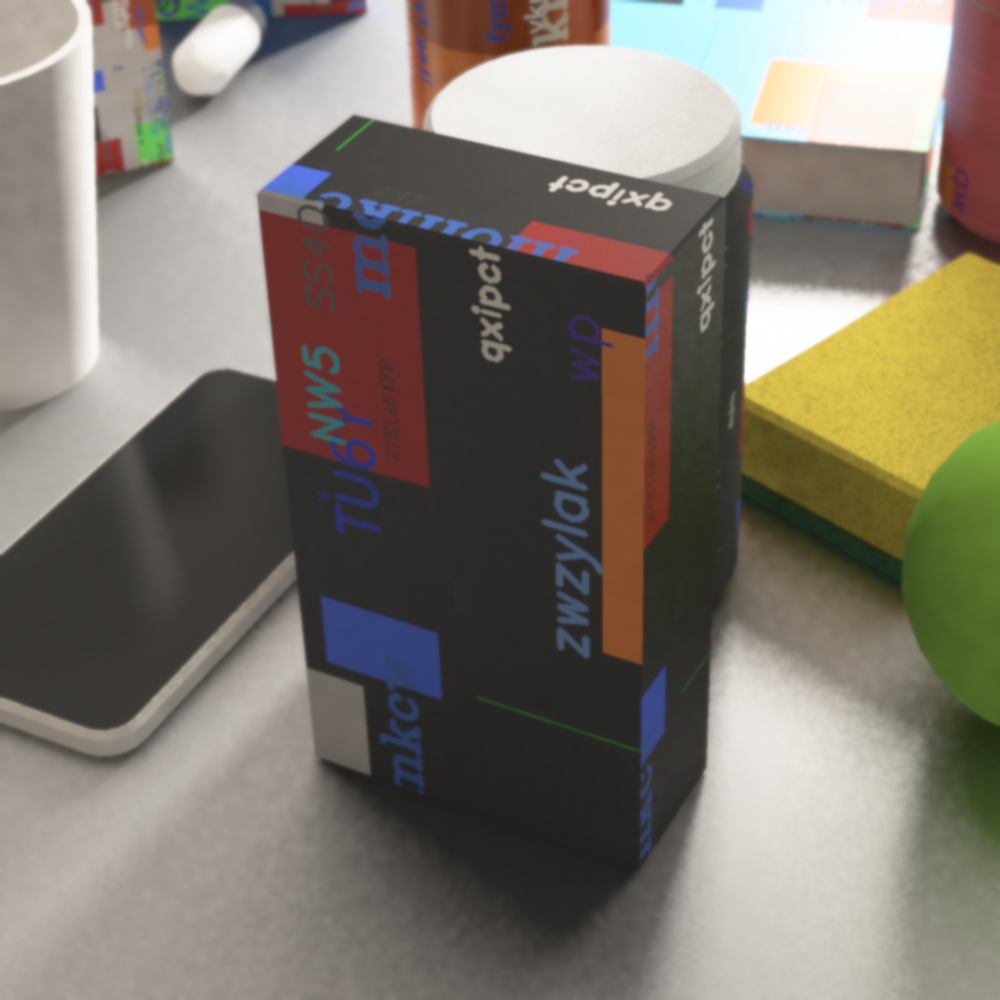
The z-distance from the camera to the phone at (147, 569) is 60.3 cm.
The z-distance from the camera to the sponge at (876, 411) is 61.2 cm.
The z-distance from the camera to the box at (501, 473) is 47.2 cm.
The z-distance from the camera to the surface at (298, 141) is 81.5 cm.
The z-distance from the camera to the surface at (117, 411) is 67.9 cm.
The z-distance from the camera to the surface at (373, 564) is 50.6 cm.
From the lens, the plug at (218, 47) is about 83.5 cm away.
How much farther the surface at (811, 410) is than the surface at (609, 818) from the camera: 9.8 cm.
